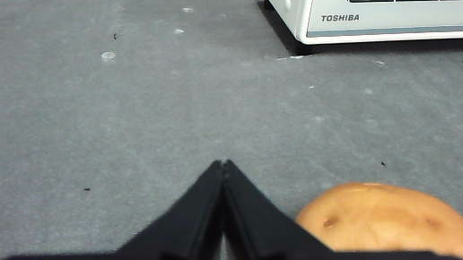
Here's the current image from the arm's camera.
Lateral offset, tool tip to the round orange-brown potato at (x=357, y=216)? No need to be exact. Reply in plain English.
The TCP must translate sideways to align with the round orange-brown potato at (x=357, y=216), by 0.06m right.

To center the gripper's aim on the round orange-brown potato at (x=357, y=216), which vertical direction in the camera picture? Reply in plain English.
To point straight at the round orange-brown potato at (x=357, y=216), the robot's hand shifts in its camera picture down.

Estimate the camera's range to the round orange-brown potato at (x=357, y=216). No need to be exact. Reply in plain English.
The distance from the camera to the round orange-brown potato at (x=357, y=216) comes out to 0.19m.

